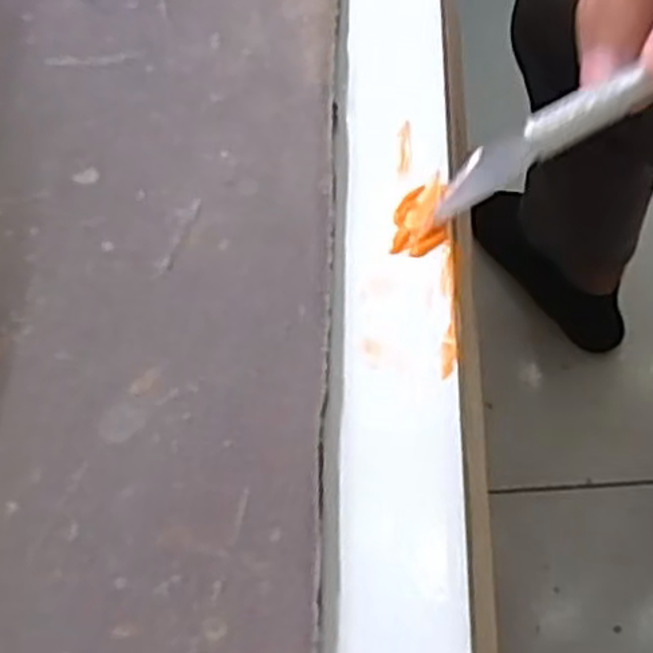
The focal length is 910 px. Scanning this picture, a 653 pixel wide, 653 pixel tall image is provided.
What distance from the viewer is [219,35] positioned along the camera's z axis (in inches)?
7.82

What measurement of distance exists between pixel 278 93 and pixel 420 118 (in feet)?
0.100

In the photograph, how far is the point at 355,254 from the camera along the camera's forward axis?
173 mm

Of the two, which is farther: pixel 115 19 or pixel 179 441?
pixel 115 19

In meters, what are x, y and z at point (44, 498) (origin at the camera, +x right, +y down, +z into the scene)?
(-0.046, 0.027, 0.166)

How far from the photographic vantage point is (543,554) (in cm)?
90.1

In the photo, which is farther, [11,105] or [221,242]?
[11,105]

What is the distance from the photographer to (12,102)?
203mm

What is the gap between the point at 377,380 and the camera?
165 mm

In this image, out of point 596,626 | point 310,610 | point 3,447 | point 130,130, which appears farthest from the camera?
point 596,626

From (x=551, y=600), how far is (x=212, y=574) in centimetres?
79.3

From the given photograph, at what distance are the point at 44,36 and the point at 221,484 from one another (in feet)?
0.370

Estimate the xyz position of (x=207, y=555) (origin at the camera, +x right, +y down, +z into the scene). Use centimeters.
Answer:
(-1.8, 3.5, 15.7)

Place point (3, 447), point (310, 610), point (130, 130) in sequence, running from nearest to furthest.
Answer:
point (310, 610), point (3, 447), point (130, 130)

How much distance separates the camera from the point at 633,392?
0.925 metres

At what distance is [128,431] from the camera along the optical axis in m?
0.167

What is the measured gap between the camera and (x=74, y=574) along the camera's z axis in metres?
0.160

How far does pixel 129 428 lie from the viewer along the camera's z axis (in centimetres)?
16.8

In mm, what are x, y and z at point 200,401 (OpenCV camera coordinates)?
(-21, 12, 167)

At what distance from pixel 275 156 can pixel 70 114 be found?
0.048m

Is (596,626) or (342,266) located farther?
(596,626)

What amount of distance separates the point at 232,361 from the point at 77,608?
0.144ft

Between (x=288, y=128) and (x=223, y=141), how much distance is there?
14mm
